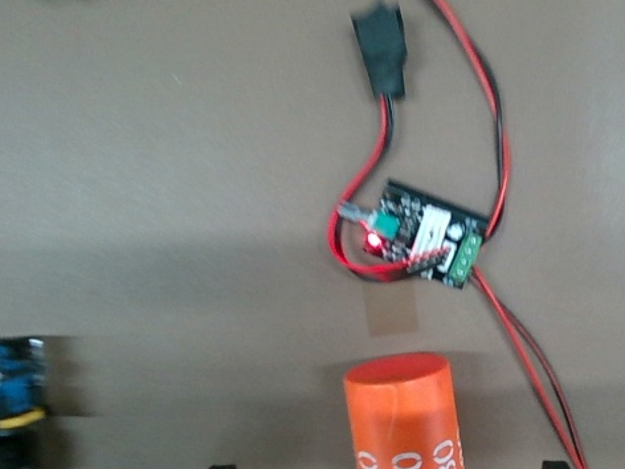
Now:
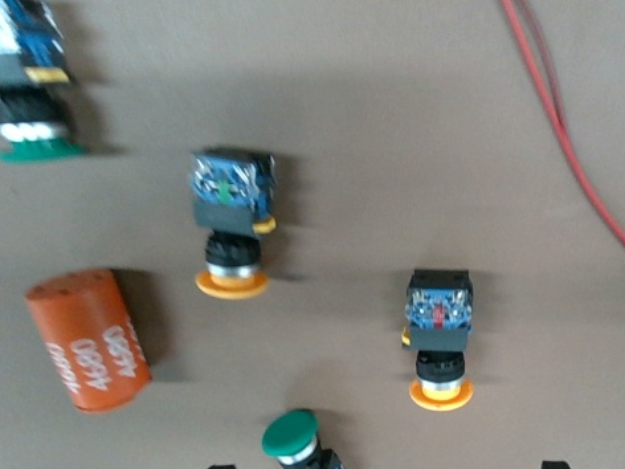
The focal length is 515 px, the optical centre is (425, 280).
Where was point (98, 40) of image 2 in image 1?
[83, 372]
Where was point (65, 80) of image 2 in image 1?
[40, 417]
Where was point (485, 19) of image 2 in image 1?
[495, 357]
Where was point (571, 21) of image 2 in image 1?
[580, 359]
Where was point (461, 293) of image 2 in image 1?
out of view
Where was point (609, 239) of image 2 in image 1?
out of view
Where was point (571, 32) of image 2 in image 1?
[581, 368]
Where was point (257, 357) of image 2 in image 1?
out of view
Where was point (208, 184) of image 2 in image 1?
out of view
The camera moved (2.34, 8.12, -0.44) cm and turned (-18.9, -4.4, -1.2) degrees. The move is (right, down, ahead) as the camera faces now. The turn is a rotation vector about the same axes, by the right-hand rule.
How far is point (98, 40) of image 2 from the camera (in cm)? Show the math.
Same point in image 1: (83, 372)
Lens distortion: small
With the camera's turn undone = (83, 372) rotated by (18.9, 4.4, 1.2) degrees = (138, 194)
Parallax in y = 194 - 40 = 154 px
Pixels from centre = 194 - 280 = -86 px
Depth = (focal length · move down - pixels from centre · move ahead) / parallax = (515 · 8.12 - (-86) · (-0.44)) / 154 = (4181.8 - 37.84) / 154 = 4143.96 / 154 = 26.9 cm
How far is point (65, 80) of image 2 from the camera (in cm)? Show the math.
Same point in image 1: (40, 417)
Lens distortion: small
With the camera's turn undone = (40, 417) rotated by (18.9, 4.4, 1.2) degrees = (107, 234)
Parallax in y = 234 - 80 = 154 px
Pixels from centre = 234 - 280 = -46 px
Depth = (focal length · move down - pixels from centre · move ahead) / parallax = (515 · 8.12 - (-46) · (-0.44)) / 154 = (4181.8 - 20.24) / 154 = 4161.56 / 154 = 27.0 cm
